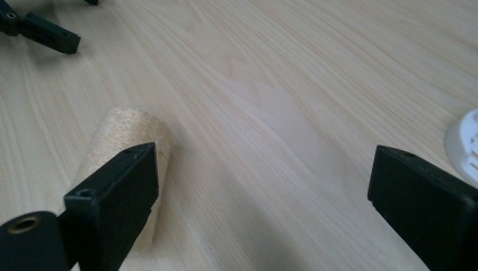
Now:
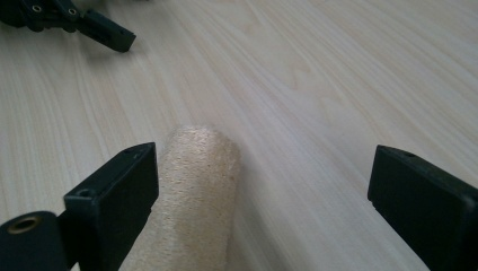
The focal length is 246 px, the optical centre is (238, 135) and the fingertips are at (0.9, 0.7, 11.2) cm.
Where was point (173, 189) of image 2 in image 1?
[98, 161]
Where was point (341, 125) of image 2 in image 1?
[270, 105]
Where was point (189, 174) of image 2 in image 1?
[114, 147]
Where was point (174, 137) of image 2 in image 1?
[104, 118]
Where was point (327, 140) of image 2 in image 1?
[258, 119]
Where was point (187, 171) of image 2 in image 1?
[112, 144]
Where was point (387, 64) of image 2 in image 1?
[314, 50]
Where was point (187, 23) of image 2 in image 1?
[133, 24]
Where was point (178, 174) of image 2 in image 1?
[104, 148]
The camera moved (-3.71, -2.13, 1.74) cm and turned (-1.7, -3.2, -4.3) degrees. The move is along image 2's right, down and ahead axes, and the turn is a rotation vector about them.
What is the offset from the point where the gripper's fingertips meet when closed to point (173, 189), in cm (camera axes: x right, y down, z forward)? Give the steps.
In image 1: (98, 161)
Lens distortion: small
Corrected for the turn = (98, 161) rotated by (1.7, 3.2, 4.3) degrees = (115, 143)
Shift in x = 115 - 173 = -58 px
Pixels from centre = 115 - 238 = -123 px
Depth = (focal length * move right - pixels from centre * move ahead) / shift = (246 * (-3.71) - (-123) * 1.74) / (-58) = (-912.66 - (-214.02)) / (-58) = -698.64 / (-58) = 12.0 cm
Right of the camera = (x - centre x) * depth / focal length = (173 - 238) * 12.0 / 246 = -3.2 cm
Down from the camera = (y - centre y) * depth / focal length = (189 - 135) * 12.0 / 246 = 2.6 cm
From the fingertips = (right, down, depth) - fingertips = (-3.2, 2.6, 12.0) - (0.9, 0.7, 11.2) = (-4.1, 1.9, 0.8) cm
Would the fingertips close on that exact spot? no
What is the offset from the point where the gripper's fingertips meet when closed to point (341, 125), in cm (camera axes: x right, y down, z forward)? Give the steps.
In image 1: (270, 105)
Lens distortion: small
Corrected for the turn = (270, 105) rotated by (1.7, 3.2, 4.3) degrees = (287, 100)
Shift in x = 287 - 341 = -54 px
Pixels from centre = 287 - 238 = 49 px
Depth = (focal length * move right - pixels from centre * move ahead) / shift = (246 * (-3.71) - 49 * 1.74) / (-54) = (-912.66 - 85.26) / (-54) = -997.92 / (-54) = 18.5 cm
Right of the camera = (x - centre x) * depth / focal length = (341 - 238) * 18.5 / 246 = 7.7 cm
Down from the camera = (y - centre y) * depth / focal length = (125 - 135) * 18.5 / 246 = -0.8 cm
From the fingertips = (right, down, depth) - fingertips = (7.7, -0.8, 18.5) - (0.9, 0.7, 11.2) = (6.8, -1.5, 7.3) cm
Would the fingertips close on that exact spot? no
